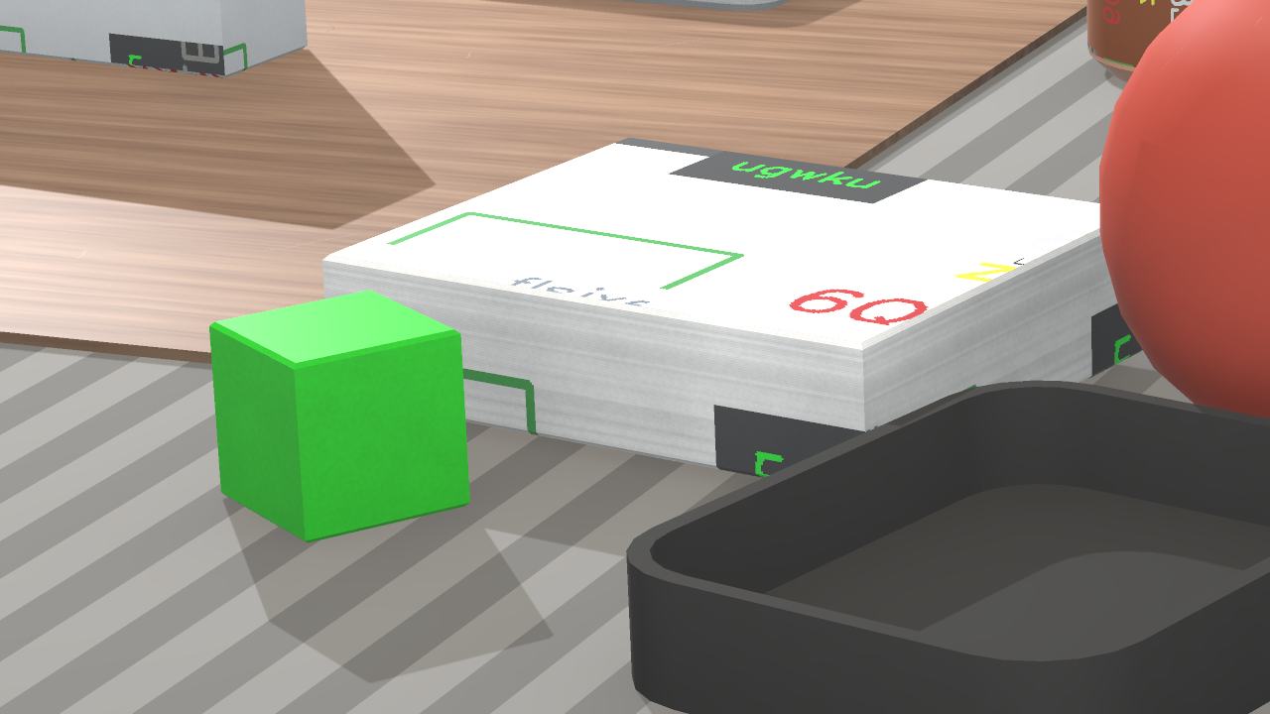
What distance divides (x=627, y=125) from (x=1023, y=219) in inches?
7.12

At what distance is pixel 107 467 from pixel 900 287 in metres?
0.13

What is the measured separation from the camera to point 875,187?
78.0cm

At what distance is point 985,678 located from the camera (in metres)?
0.59

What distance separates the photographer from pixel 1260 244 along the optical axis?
26.67 inches

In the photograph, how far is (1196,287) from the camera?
687mm

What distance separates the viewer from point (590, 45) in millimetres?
991

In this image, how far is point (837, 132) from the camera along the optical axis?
912mm

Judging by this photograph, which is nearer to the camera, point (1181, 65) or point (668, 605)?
point (668, 605)

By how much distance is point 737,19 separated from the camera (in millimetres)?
1008

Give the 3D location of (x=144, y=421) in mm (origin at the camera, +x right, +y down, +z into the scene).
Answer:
(-80, 11, 761)

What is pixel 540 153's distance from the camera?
0.91 m

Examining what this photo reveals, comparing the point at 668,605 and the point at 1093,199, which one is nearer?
the point at 668,605

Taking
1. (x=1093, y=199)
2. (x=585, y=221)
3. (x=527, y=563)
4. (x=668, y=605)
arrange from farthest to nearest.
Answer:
(x=1093, y=199) → (x=585, y=221) → (x=527, y=563) → (x=668, y=605)

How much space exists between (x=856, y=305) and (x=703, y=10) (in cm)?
31.1

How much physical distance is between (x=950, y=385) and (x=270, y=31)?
306 millimetres

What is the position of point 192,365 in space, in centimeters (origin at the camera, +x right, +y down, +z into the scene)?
(-7.5, 0.1, 78.9)
